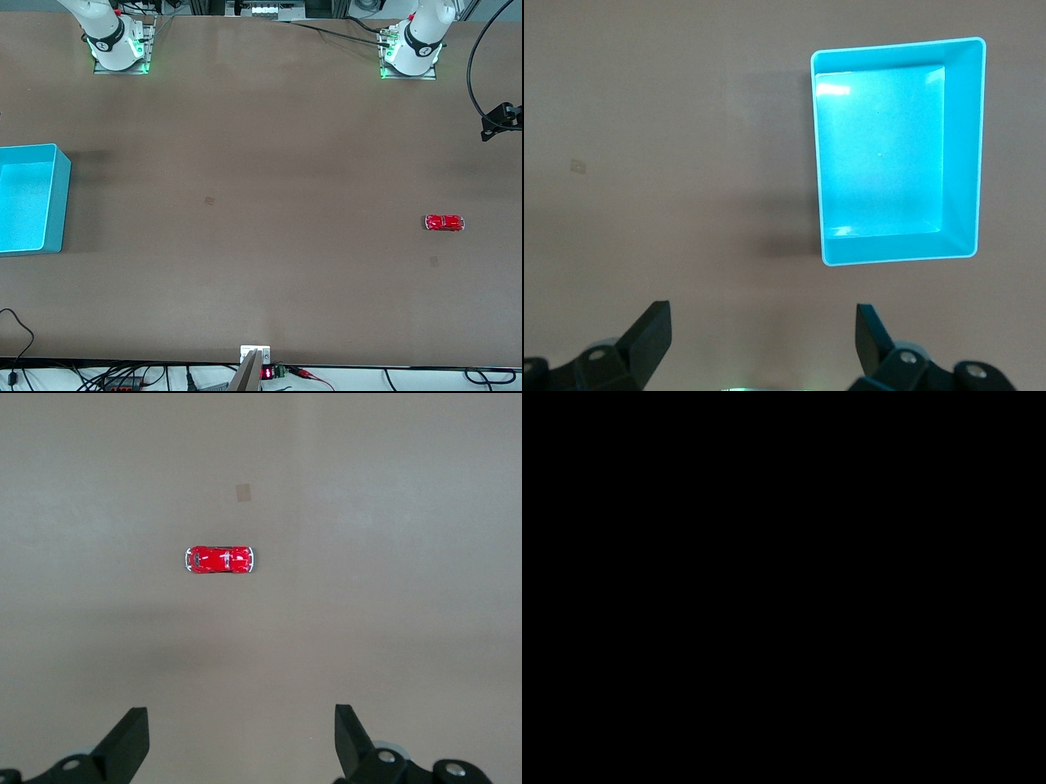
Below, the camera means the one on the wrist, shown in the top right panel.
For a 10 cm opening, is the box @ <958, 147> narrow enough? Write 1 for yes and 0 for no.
0
